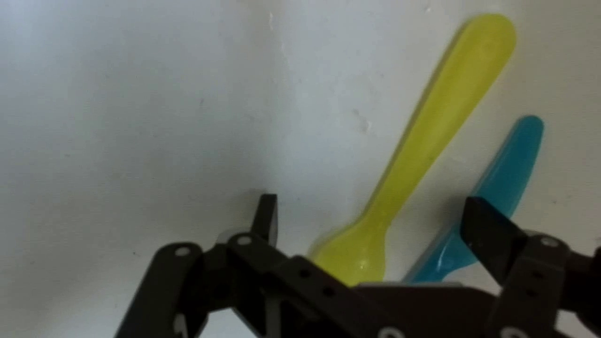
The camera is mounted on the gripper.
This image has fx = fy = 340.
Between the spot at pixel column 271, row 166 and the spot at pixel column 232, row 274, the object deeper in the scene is the spot at pixel column 271, row 166.
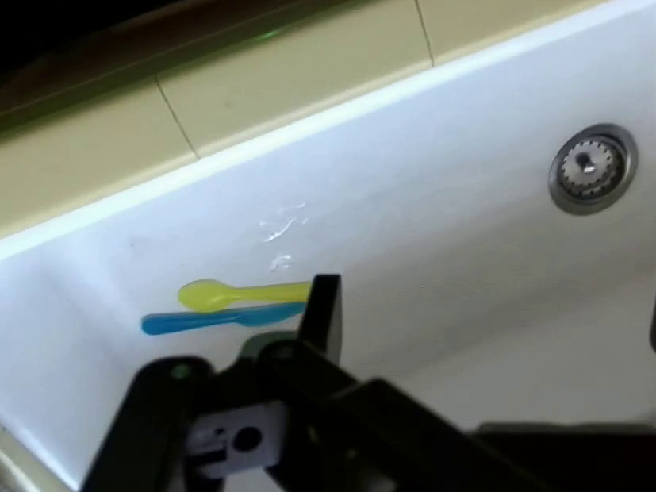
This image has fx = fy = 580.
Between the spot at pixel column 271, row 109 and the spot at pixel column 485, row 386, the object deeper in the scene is the spot at pixel column 485, row 386.
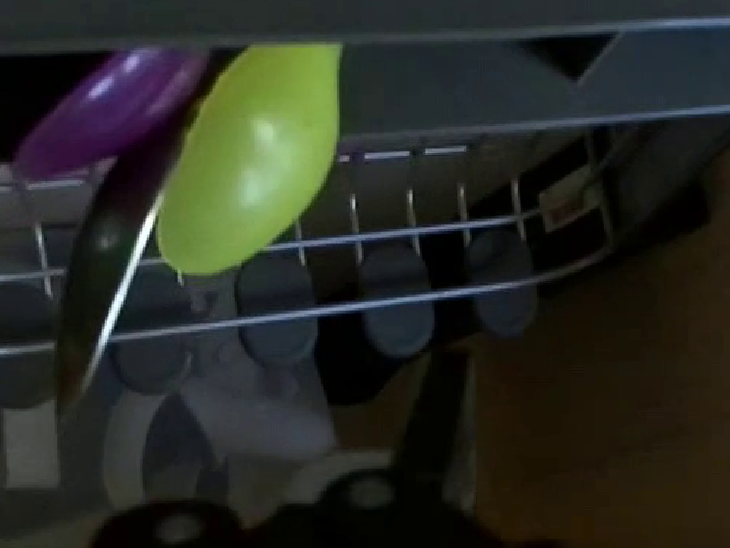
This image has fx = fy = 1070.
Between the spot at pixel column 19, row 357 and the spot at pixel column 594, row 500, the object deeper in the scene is the spot at pixel column 594, row 500.
